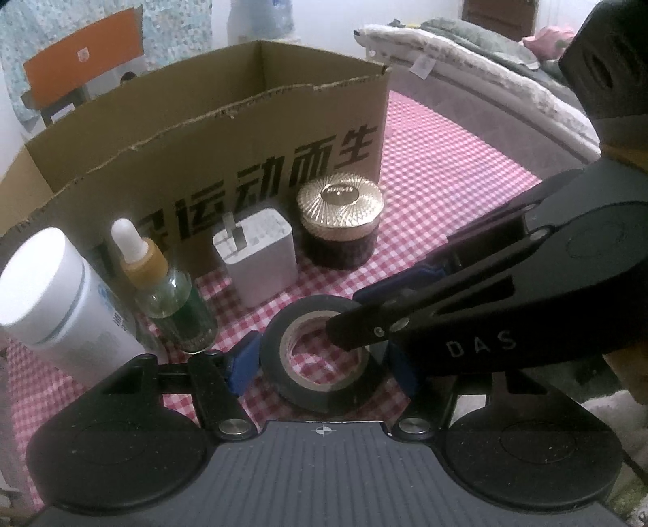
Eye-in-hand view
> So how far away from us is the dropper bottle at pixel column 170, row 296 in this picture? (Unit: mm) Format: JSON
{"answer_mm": 131}
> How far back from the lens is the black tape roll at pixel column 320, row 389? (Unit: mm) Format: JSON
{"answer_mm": 136}
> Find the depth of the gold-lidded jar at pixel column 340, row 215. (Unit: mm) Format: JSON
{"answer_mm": 178}
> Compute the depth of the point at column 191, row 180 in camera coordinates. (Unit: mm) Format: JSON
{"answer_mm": 147}
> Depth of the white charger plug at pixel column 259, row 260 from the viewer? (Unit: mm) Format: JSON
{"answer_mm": 163}
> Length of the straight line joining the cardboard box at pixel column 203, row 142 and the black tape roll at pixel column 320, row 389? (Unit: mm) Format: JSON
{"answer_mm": 135}
